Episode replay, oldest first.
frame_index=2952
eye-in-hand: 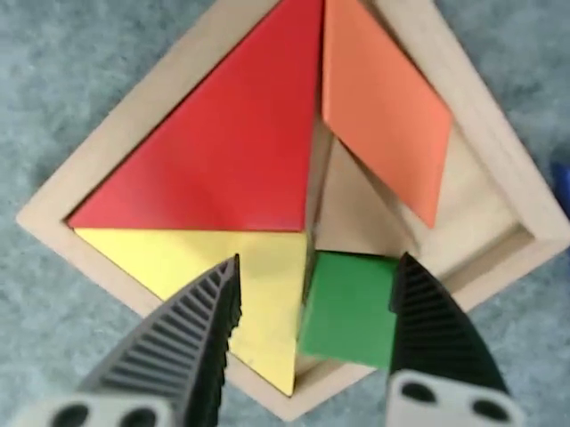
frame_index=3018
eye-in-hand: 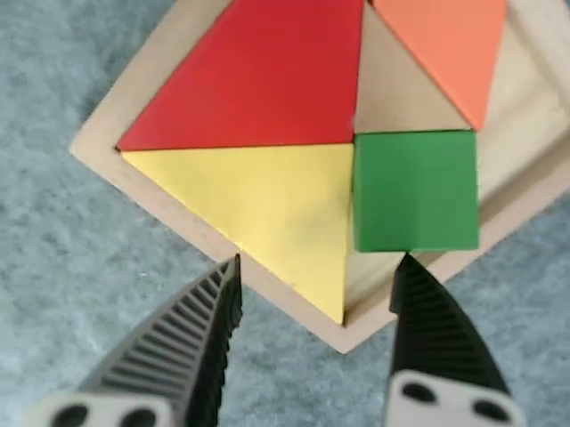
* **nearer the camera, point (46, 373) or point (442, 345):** point (442, 345)
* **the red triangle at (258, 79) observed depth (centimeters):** 10.6
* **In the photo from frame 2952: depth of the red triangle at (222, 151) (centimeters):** 10.0
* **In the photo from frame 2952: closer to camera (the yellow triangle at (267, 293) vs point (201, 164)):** point (201, 164)
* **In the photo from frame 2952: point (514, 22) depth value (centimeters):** 8.5
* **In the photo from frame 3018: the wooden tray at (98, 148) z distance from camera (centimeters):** 11.7
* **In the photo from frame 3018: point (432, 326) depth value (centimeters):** 9.3
